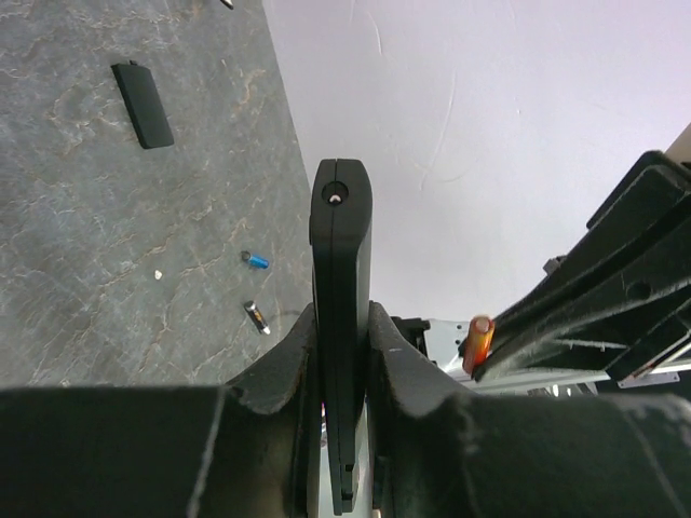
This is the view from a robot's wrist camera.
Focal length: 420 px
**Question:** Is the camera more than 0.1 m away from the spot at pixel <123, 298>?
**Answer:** Yes.

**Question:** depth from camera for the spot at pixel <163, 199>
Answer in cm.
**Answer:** Close to 30.8 cm.

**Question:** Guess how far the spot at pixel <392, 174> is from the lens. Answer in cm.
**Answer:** The depth is 73.8 cm.

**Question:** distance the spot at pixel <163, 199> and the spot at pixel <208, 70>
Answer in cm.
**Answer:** Straight line: 18.6 cm.

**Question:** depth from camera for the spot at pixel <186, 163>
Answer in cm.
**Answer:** Roughly 34.8 cm from the viewpoint.

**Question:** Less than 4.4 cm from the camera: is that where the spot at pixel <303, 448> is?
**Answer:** No.

